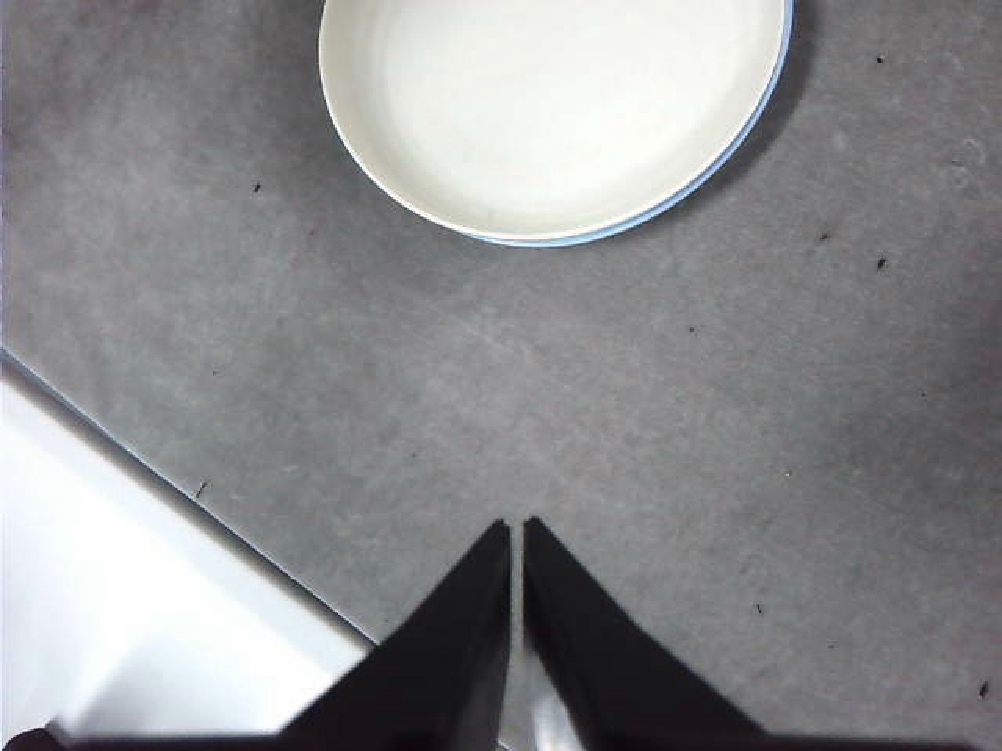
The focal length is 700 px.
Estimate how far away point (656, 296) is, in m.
0.311
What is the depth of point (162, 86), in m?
0.399
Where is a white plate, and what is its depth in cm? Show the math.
Pixel: (547, 100)
Opposite edges: (334, 124), (755, 124)
Span in the image = 755 − 334 = 421 px
Actual span ≈ 18.9 cm
Distance from the camera = focal length × actual span / span in the image = 700 × 18.9 / 421 = 31.4 cm
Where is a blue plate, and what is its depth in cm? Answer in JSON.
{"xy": [744, 133], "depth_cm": 28.5}
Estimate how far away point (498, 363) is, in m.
0.326
